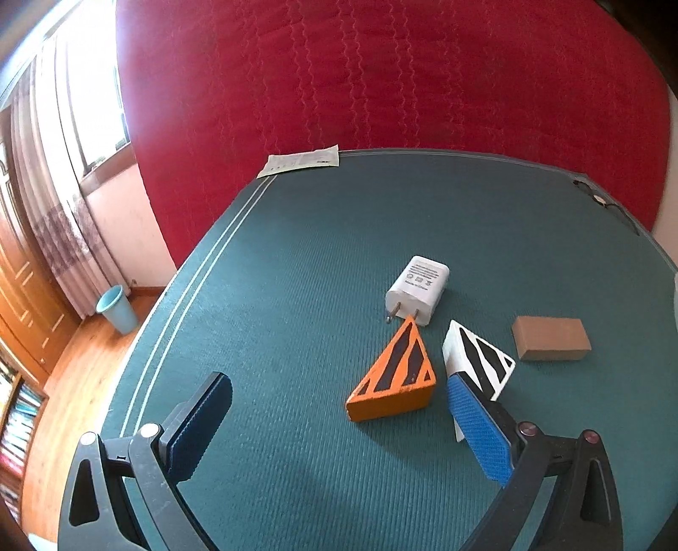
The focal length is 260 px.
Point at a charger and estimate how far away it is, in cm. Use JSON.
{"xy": [417, 288], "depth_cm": 15.5}
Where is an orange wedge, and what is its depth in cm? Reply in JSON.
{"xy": [396, 379], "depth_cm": 11.2}
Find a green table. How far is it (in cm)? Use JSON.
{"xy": [296, 271], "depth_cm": 21.5}
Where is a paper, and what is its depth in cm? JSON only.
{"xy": [302, 160], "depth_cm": 42.2}
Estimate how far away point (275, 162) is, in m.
0.44
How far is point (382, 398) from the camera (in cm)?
10.9
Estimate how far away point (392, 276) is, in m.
0.20
